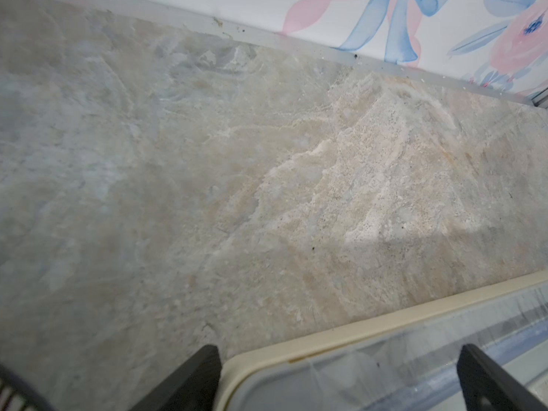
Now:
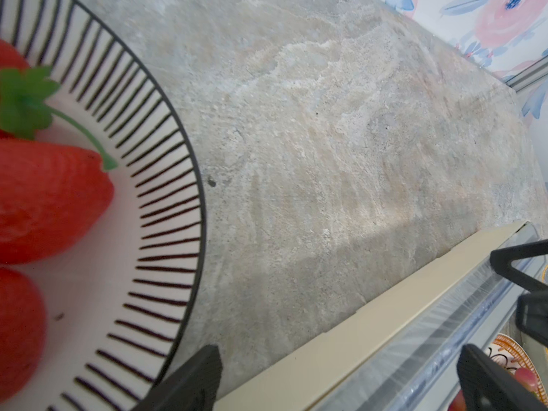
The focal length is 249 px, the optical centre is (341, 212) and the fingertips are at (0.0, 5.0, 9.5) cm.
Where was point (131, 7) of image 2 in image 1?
[61, 207]
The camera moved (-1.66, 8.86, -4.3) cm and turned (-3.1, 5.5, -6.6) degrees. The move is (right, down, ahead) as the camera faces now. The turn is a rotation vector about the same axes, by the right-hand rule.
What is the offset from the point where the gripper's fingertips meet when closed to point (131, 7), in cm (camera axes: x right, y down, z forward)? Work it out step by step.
Same point in image 1: (61, 207)
Lens distortion: small, but non-square pixels can throw off triangulation
Estimated depth: about 14.5 cm
Right of the camera: about -12.2 cm
Down from the camera: about -11.2 cm
From the fingertips = (right, down, depth) - fingertips = (-12.2, -11.2, 14.5) - (0.0, 5.0, 9.5) = (-12.2, -16.2, 5.0) cm
Between the fingers? no
